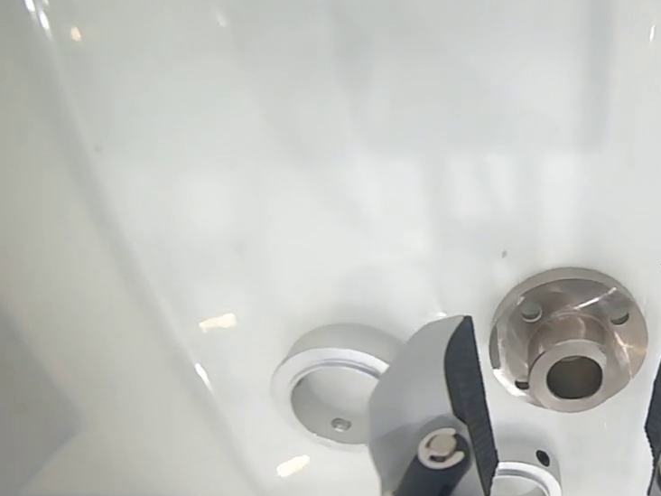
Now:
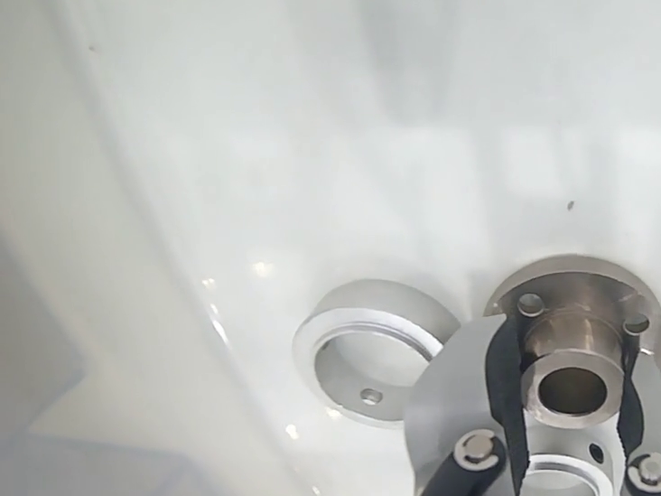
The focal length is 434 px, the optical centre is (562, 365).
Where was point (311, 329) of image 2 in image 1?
[287, 369]
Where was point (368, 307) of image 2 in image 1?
[336, 344]
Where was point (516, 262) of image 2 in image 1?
[458, 297]
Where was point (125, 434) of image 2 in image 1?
[109, 485]
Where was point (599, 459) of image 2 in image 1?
[545, 463]
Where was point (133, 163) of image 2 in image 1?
[126, 239]
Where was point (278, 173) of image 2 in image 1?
[254, 240]
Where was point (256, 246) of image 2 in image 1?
[236, 301]
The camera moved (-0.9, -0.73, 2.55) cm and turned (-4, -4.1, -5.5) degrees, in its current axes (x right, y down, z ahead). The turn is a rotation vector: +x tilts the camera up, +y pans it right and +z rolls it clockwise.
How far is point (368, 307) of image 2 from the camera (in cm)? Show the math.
In image 1: (336, 344)
Lens distortion: small
Without the rotation = (336, 344) rotated by (4, 4.1, 5.5) degrees = (377, 295)
Disparity in y = 295 - 307 = -12 px
Pixels from centre = 295 - 365 = -70 px
Depth = (focal length · move down - pixels from centre · move ahead) / disparity = (434 · (-0.73) - (-70) · 2.55) / (-12) = (-316.82 - (-178.5)) / (-12) = -138.32 / (-12) = 11.5 cm
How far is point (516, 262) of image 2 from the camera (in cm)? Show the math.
In image 1: (458, 297)
Lens distortion: small
Without the rotation = (458, 297) rotated by (4, 4.1, 5.5) degrees = (497, 259)
Disparity in x = 497 - 516 = -19 px
Pixels from centre = 497 - 562 = -65 px
Depth = (focal length · move right - pixels from centre · move ahead) / disparity = (434 · (-0.9) - (-65) · 2.55) / (-19) = (-390.6 - (-165.75)) / (-19) = -224.85 / (-19) = 11.8 cm
